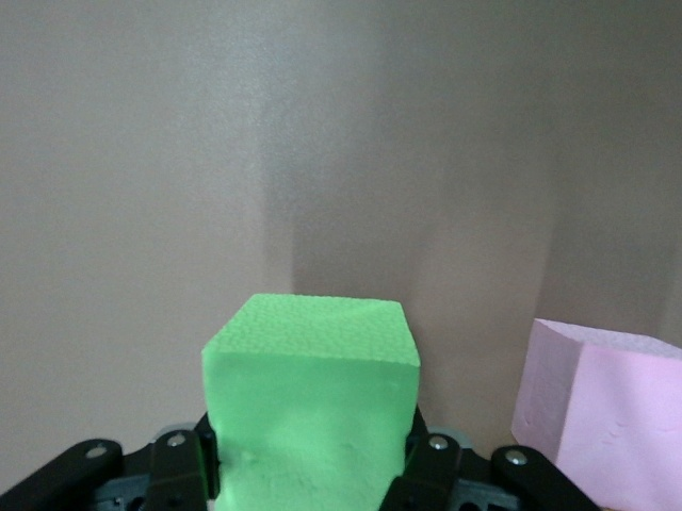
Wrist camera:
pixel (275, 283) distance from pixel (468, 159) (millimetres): 118
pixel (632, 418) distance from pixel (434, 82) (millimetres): 173
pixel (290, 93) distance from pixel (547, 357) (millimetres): 180
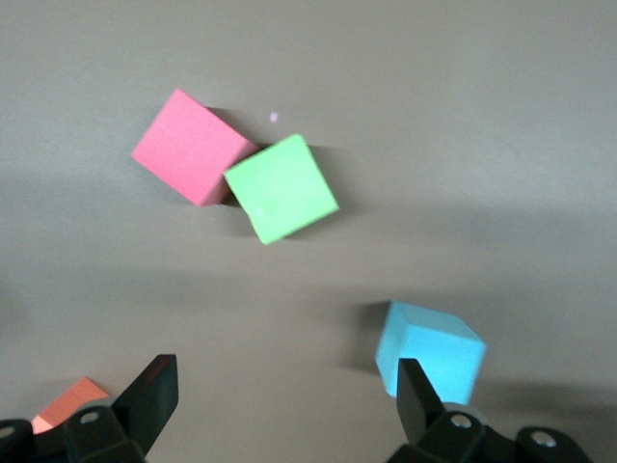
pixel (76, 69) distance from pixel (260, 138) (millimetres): 165
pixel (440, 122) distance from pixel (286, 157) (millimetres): 143
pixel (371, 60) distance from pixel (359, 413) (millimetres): 317
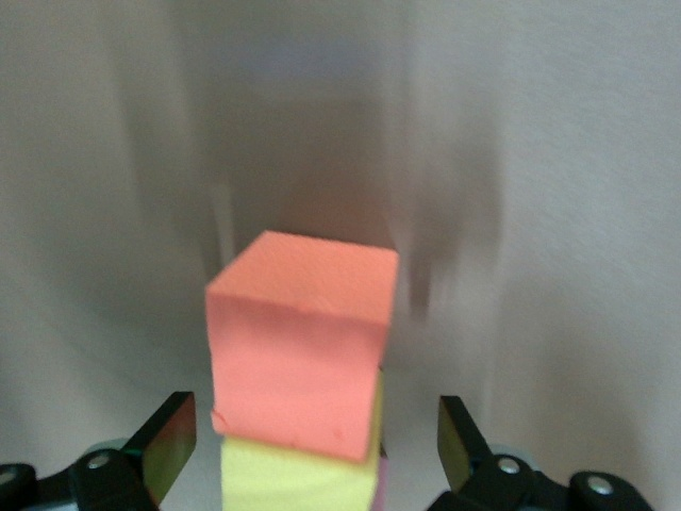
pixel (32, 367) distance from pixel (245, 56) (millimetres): 254
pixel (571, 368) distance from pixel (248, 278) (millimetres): 143
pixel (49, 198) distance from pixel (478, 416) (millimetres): 244
